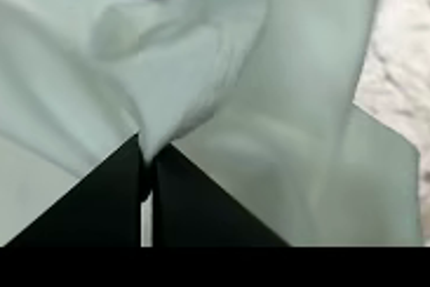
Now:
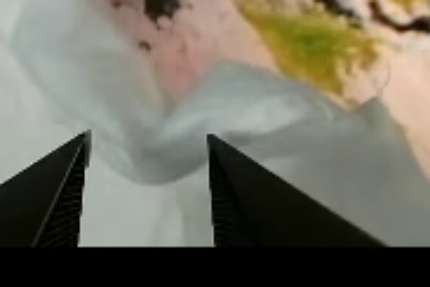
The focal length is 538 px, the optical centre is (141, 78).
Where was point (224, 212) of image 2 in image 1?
on the gripper
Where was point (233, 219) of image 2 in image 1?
on the gripper
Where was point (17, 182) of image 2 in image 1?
on the gripper
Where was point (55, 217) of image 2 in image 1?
on the gripper
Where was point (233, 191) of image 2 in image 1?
on the gripper
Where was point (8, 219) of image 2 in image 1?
on the gripper
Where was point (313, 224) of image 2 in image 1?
on the gripper
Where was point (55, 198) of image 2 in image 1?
on the gripper
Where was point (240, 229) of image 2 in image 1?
on the gripper
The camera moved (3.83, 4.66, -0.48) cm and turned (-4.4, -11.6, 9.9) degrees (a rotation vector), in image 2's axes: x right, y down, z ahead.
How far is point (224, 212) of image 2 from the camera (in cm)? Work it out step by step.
Match in image 1: it moves with the camera, so can't triangulate
Estimated depth ≈ 14.3 cm
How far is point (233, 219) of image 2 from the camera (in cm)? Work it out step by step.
Match in image 1: it moves with the camera, so can't triangulate
Estimated depth ≈ 13.5 cm
